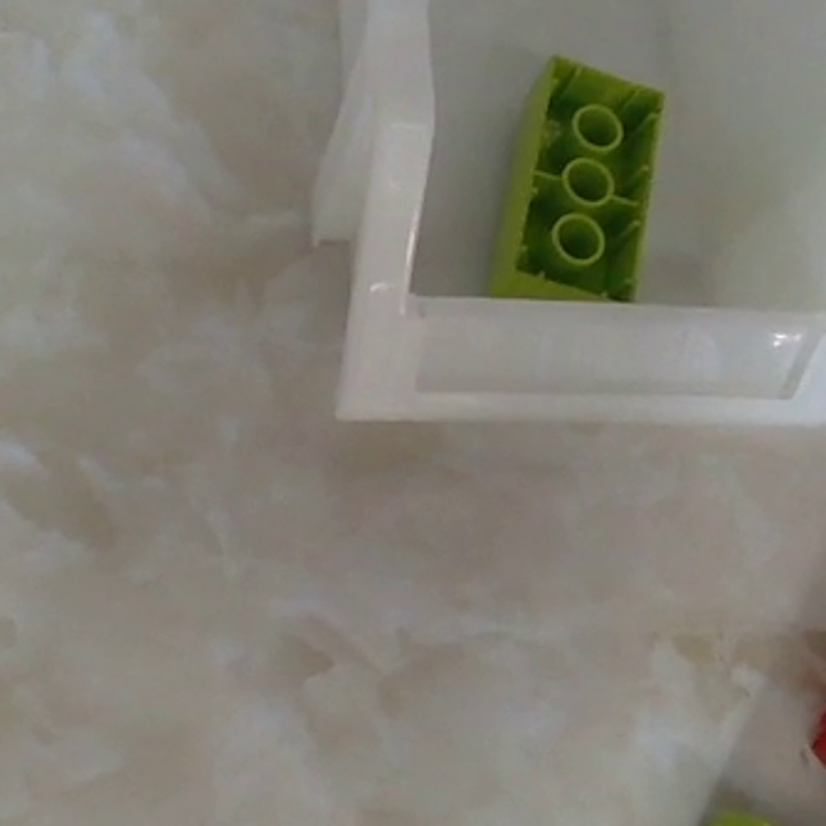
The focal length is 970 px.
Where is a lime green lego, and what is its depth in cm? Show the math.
Location: (573, 228)
Edge pixels: (510, 173), (649, 197)
Size in the image = √((649 - 510)² + (197 - 173)²) = 141 px
True size ≈ 3.5 cm
Distance = focal length × true size / size in the image = 970 × 3.5 / 141 = 24.1 cm
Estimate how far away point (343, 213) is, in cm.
23.5
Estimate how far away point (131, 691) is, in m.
0.209
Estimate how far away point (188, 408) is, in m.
0.228
